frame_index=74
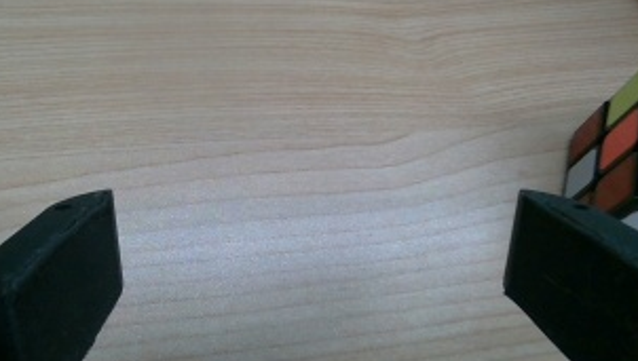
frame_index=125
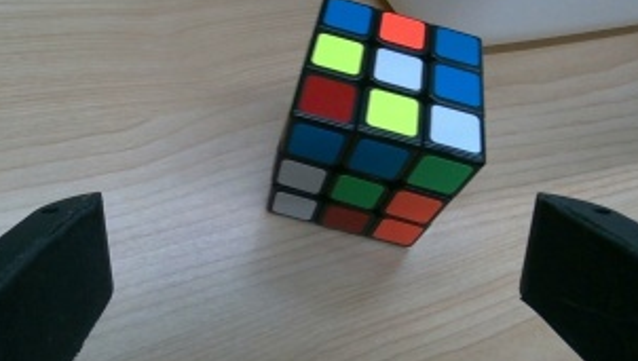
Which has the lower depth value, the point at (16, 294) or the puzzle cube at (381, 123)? The point at (16, 294).
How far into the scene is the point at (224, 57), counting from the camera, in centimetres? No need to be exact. 21cm.
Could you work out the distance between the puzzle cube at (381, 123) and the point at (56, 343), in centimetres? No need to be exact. 9cm.
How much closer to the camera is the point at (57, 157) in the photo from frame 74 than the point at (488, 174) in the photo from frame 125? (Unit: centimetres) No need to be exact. 6cm.
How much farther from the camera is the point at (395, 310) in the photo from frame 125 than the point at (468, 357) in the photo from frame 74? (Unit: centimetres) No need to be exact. 3cm.
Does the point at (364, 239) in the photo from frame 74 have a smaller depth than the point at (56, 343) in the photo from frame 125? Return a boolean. False
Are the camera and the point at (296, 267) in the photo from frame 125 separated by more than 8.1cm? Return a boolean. True
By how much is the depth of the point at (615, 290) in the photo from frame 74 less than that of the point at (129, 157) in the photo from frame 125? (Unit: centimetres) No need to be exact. 10cm.
